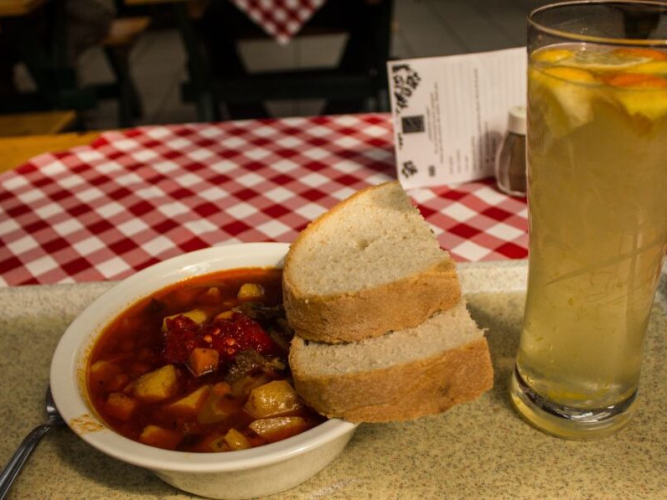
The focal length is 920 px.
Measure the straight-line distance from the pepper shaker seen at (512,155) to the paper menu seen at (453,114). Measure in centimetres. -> 6.3 cm
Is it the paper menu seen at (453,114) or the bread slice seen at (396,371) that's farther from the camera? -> The paper menu
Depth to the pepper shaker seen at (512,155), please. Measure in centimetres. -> 73.0 cm
